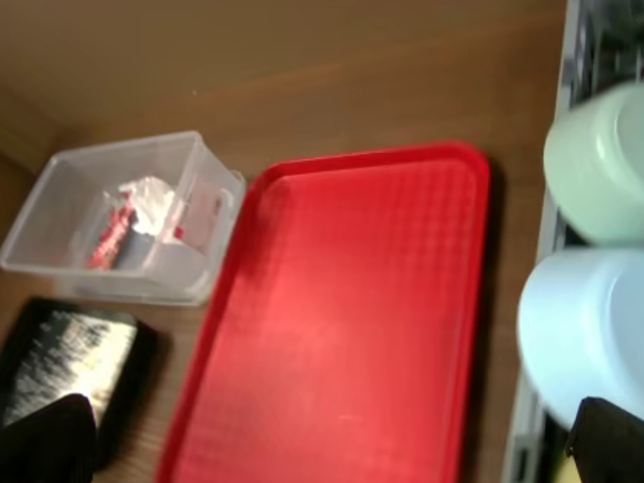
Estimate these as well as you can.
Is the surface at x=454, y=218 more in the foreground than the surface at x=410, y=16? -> yes
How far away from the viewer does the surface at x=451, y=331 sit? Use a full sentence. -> The camera sees the surface at x=451, y=331 at a depth of 0.432 m.
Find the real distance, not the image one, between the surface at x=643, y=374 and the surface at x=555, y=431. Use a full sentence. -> The straight-line distance between the surface at x=643, y=374 and the surface at x=555, y=431 is 0.089 m.
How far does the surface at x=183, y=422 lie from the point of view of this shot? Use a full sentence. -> The z-distance from the camera to the surface at x=183, y=422 is 0.529 m.
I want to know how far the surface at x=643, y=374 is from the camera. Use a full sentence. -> The camera is separated from the surface at x=643, y=374 by 0.254 m.
